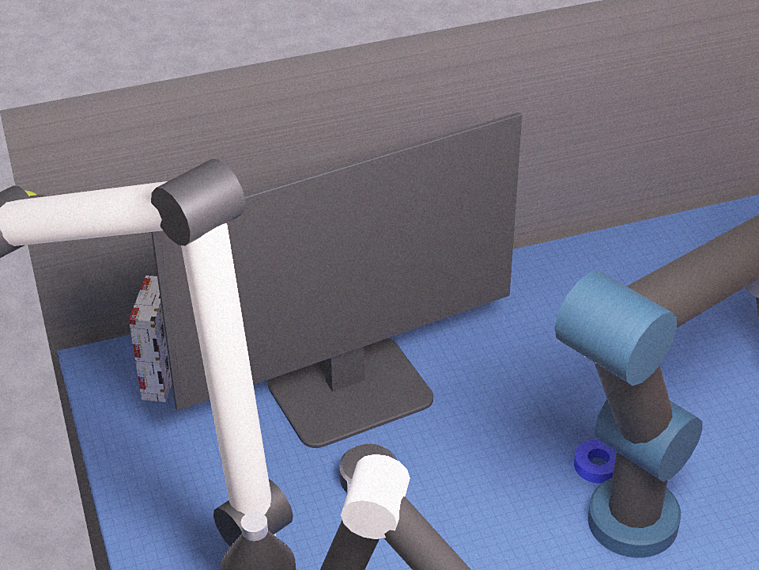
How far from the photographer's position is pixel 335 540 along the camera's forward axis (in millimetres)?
1544

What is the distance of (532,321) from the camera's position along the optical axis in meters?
2.40

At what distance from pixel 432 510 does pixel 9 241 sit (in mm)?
722

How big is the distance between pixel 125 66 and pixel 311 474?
281.5cm

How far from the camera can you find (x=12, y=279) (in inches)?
154.75

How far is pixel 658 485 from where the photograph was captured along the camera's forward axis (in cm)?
198.3

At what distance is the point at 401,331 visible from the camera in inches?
88.34

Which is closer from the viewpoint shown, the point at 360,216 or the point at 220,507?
the point at 220,507

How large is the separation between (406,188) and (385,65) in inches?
10.25

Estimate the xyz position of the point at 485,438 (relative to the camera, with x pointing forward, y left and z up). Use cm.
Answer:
(220.9, -15.9, -22.8)

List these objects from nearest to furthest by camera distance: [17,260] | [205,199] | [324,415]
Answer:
1. [205,199]
2. [324,415]
3. [17,260]

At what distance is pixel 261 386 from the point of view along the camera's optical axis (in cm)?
229.3

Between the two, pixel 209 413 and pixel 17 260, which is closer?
pixel 209 413

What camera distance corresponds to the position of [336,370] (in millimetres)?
2244

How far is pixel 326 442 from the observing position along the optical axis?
2.19 meters

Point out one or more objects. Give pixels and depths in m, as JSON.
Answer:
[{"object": "monitor", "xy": [356, 276], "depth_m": 2.129}, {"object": "box", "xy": [150, 343], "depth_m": 2.188}]

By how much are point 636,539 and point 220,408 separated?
62.4 cm

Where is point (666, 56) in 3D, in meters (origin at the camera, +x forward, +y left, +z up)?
(2.404, -0.465, 0.370)
